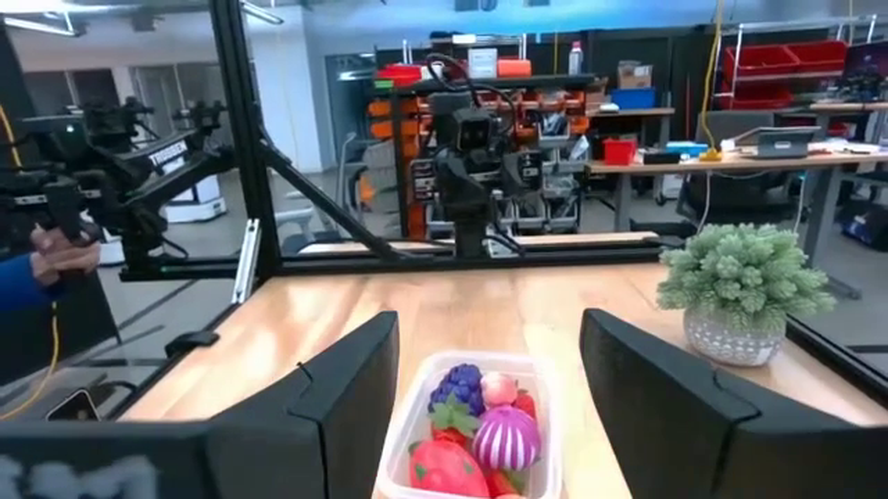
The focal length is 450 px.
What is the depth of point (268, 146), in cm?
72.3
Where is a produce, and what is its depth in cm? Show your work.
Position in the image: (507, 444)
Edge pixels: (475, 438), (540, 438)
Span in pixels = 540 - 475 = 65 px
Physical span ≈ 5.0 cm
Distance = focal length × physical span / span in pixels = 450 × 5.0 / 65 = 34.6 cm
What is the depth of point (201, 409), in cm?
44.5
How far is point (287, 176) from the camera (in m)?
0.732
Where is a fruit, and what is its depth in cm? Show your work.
Position in the image: (446, 470)
Edge pixels: (411, 462), (480, 472)
Span in pixels = √((480 - 411)² + (472 - 462)²) = 70 px
Physical span ≈ 4.7 cm
Distance = focal length × physical span / span in pixels = 450 × 4.7 / 70 = 30.2 cm
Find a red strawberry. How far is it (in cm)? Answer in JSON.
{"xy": [525, 404], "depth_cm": 37.9}
